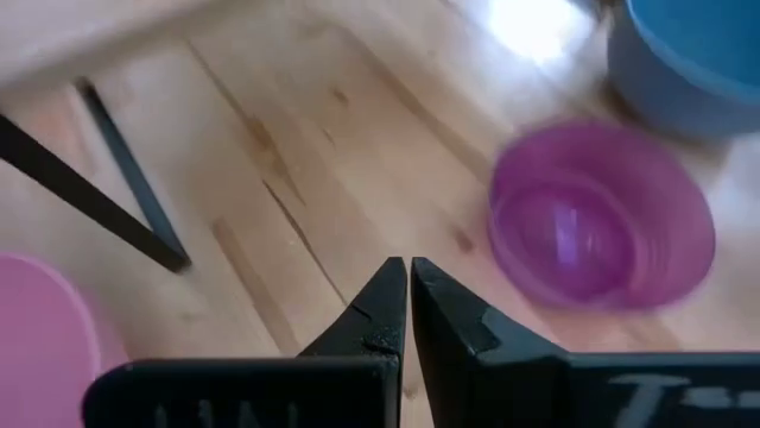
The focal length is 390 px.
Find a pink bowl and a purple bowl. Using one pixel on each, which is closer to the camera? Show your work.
Pink bowl: at (62, 346), depth ≈ 20.6 cm
Purple bowl: at (602, 231), depth ≈ 24.4 cm
Compare the depths: 20.6 < 24.4
Answer: pink bowl
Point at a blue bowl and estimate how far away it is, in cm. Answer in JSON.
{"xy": [684, 42], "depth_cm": 29.7}
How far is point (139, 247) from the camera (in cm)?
19.7
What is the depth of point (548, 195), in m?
0.256
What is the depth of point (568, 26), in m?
0.331
